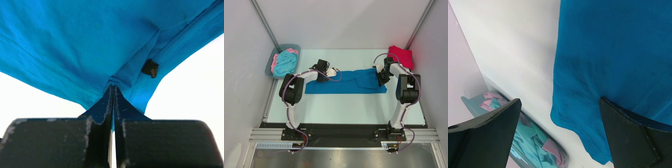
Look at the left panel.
The distance between the lens and the small black tag at 150,68 is 0.128 m.
The blue cloth at 87,38 has a depth from the camera of 0.121 m.
The distance between the lens and the spot at pixel 56,102 is 0.195 m.
